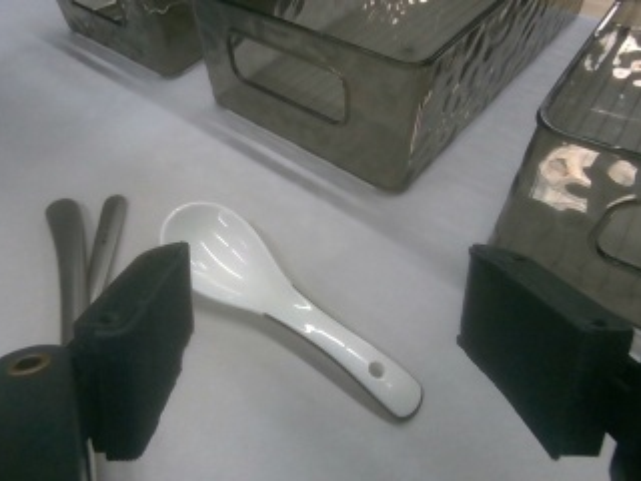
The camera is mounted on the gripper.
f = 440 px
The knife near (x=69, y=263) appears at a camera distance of 20.7 centimetres.
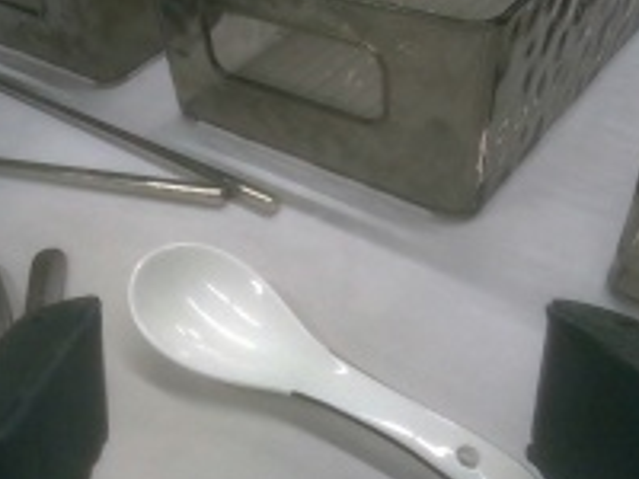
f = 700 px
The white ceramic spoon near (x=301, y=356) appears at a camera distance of 21.4 centimetres.
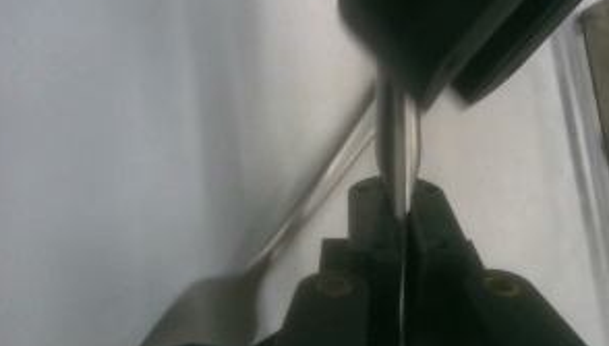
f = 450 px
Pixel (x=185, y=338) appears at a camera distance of 11.6 centimetres.
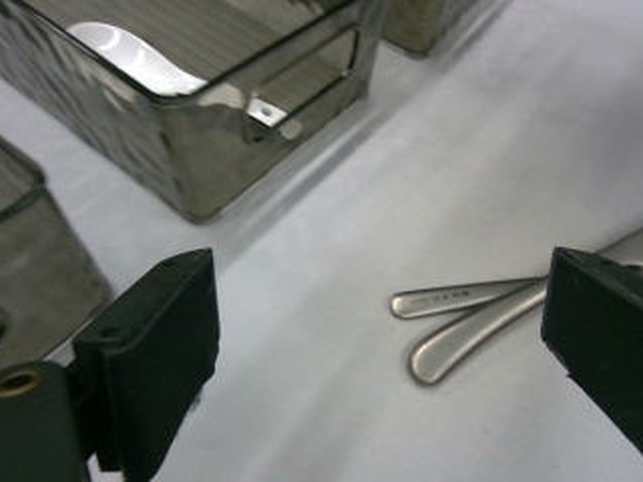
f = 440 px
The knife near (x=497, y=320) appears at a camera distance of 20.1 centimetres.
